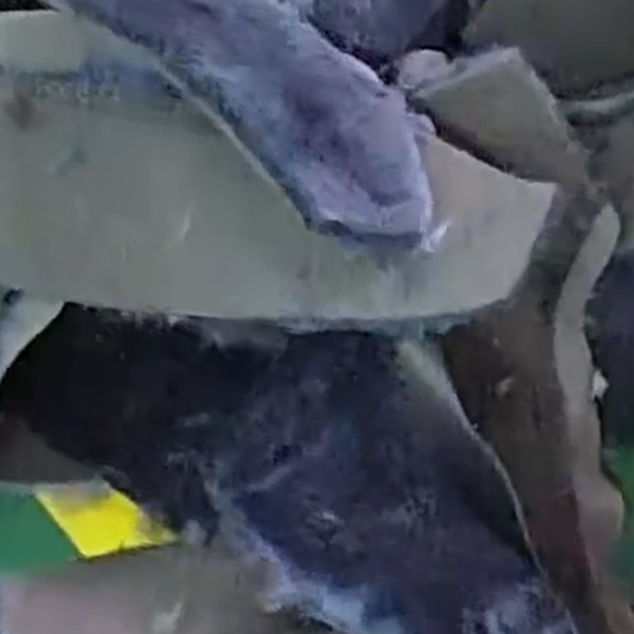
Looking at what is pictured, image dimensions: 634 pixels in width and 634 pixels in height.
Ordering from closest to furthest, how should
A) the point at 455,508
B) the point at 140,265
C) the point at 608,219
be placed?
the point at 455,508 < the point at 140,265 < the point at 608,219

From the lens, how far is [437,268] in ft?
1.27

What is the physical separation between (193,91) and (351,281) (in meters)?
0.09

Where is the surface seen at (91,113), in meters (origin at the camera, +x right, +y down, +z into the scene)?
(-0.082, -0.074, 0.393)

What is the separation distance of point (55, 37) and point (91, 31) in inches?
0.62

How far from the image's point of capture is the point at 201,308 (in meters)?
0.40

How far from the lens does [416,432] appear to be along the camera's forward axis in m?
0.38

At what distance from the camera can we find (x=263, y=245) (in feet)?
1.29

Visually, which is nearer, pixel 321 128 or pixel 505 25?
pixel 321 128

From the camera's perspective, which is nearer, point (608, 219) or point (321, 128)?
point (321, 128)

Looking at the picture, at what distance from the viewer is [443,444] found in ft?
1.24

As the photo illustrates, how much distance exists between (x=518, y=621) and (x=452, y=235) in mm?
136

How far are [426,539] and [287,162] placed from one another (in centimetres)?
13.3

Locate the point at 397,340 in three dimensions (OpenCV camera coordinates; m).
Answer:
(0.029, 0.008, 0.395)

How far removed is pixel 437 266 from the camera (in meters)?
0.39

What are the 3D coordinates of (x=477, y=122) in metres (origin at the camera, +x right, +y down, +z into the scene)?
(0.071, -0.086, 0.469)

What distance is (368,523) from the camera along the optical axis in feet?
1.17

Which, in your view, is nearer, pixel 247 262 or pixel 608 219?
pixel 247 262

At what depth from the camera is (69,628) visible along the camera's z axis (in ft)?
1.19

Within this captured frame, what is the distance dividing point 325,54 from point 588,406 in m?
0.20

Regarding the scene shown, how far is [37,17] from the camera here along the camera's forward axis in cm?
38.8

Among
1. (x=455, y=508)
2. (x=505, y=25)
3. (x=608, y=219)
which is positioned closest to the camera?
(x=455, y=508)

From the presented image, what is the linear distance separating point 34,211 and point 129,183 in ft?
0.12
